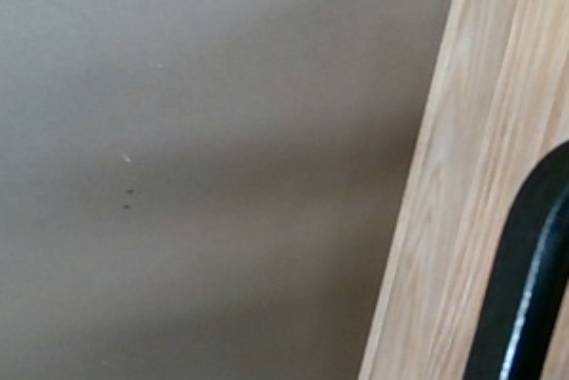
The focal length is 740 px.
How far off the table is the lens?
About 0.353 m
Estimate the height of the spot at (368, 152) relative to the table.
About 0.000 m
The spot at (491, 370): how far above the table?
About 0.255 m
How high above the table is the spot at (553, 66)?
About 0.181 m
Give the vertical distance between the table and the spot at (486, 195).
About 0.165 m
